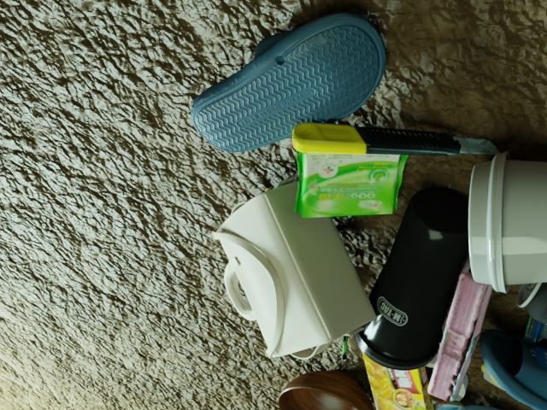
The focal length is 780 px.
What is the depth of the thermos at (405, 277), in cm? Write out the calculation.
Edges: (448, 188), (389, 368)
True size parallel to the image plane ≈ 21.0 cm
Size in pixels = √((448 - 389)² + (368 - 188)²) = 189 px
Depth = focal length × true size / size in pixels = 780 × 21.0 / 189 = 86.7 cm
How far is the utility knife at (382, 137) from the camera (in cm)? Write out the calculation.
Edges: (292, 137), (494, 145)
True size parallel to the image plane ≈ 19.3 cm
Size in pixels = √((494 - 292)² + (145 - 137)²) = 202 px
Depth = focal length × true size / size in pixels = 780 × 19.3 / 202 = 74.5 cm
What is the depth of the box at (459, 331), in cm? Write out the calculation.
Edges: (469, 266), (429, 394)
True size parallel to the image plane ≈ 15.2 cm
Size in pixels = √((469 - 429)² + (394 - 266)²) = 134 px
Depth = focal length × true size / size in pixels = 780 × 15.2 / 134 = 88.5 cm
